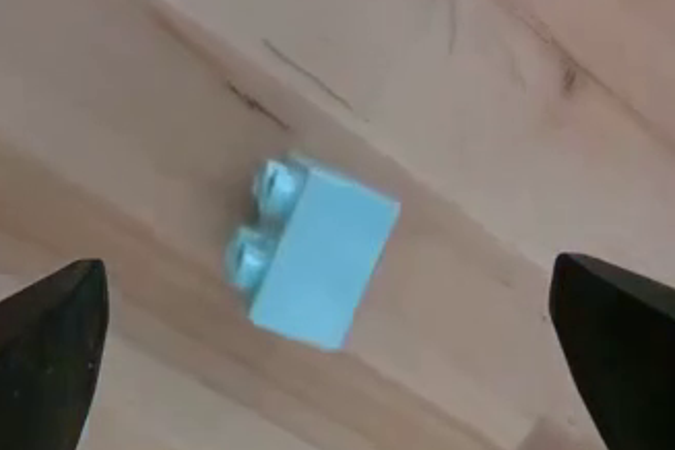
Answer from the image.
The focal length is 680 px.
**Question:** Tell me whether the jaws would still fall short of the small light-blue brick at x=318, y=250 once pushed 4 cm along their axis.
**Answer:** no

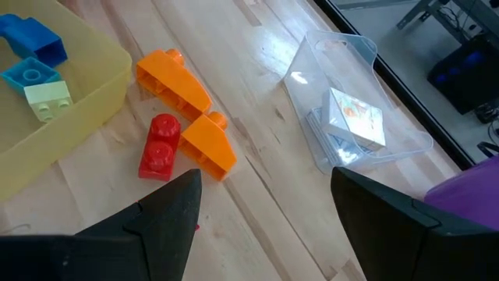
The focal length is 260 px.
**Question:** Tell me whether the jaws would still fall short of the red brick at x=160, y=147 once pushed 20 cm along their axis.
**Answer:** no

